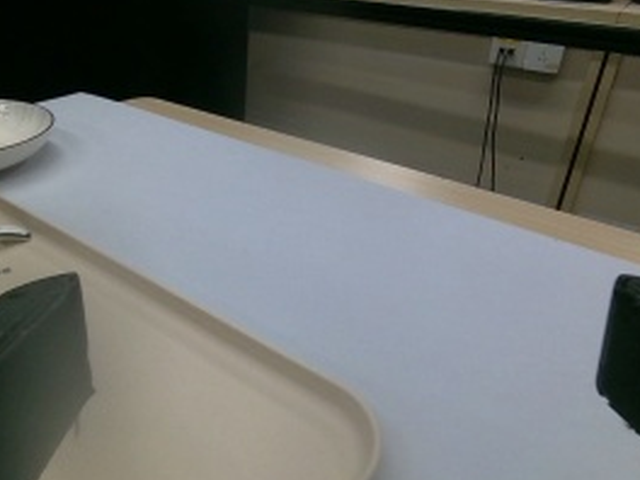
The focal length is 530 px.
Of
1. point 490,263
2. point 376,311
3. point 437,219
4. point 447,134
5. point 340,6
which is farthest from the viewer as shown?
point 447,134

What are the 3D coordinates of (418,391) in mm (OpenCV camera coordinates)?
(46, 71, 248)

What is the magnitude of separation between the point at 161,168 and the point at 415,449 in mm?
341

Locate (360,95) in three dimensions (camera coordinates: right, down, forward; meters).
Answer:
(0.123, -0.450, 1.668)

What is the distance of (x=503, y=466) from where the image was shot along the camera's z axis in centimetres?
21.4

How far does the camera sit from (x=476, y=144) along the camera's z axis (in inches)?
60.33

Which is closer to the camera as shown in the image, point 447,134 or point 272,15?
point 447,134

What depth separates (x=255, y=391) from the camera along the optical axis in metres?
0.236

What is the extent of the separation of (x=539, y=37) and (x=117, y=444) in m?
1.116

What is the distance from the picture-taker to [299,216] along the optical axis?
39.8 centimetres

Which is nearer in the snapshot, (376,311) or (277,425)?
(277,425)

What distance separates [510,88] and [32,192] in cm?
130.8

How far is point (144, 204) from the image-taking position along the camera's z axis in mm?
401

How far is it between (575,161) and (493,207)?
1.088m

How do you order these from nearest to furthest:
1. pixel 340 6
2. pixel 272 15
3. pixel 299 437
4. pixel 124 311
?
pixel 299 437, pixel 124 311, pixel 340 6, pixel 272 15

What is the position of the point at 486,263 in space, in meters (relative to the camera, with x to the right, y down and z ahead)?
(0.110, 0.016, 0.355)

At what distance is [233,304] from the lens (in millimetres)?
297

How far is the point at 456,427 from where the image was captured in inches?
9.05

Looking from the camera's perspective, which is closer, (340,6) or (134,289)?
(134,289)

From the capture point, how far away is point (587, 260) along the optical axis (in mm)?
365

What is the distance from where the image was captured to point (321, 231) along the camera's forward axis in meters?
0.380

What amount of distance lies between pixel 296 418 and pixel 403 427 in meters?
0.047

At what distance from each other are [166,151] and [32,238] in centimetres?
18.8
